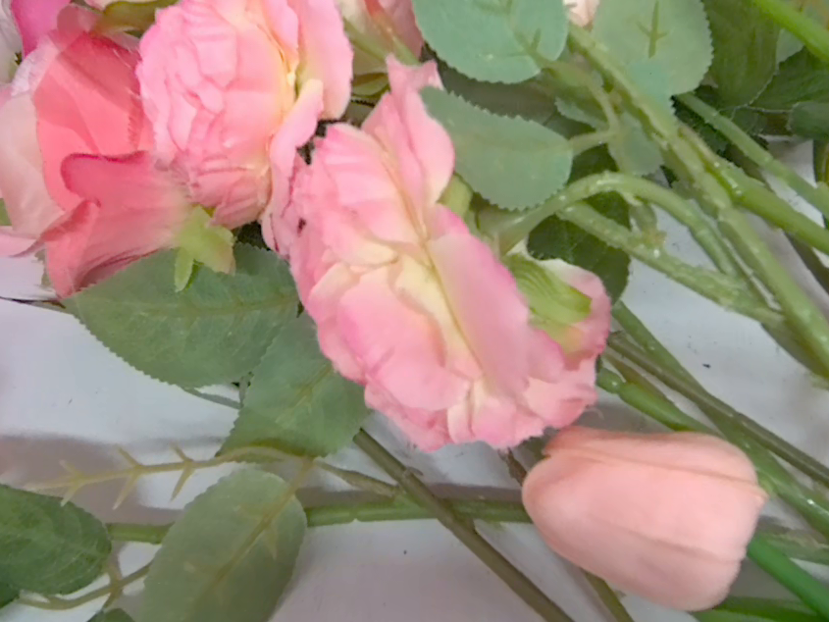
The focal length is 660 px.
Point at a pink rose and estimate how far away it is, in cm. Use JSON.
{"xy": [411, 295], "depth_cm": 11.9}
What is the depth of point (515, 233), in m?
0.132
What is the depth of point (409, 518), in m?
0.176
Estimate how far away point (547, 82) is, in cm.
14.8
